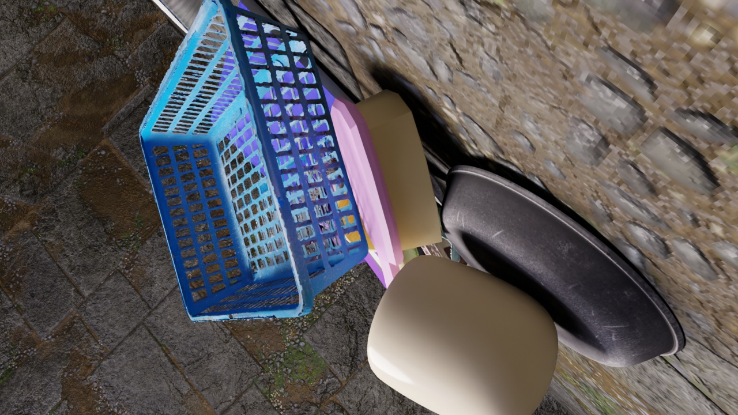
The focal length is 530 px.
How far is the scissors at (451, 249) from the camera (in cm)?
52.2
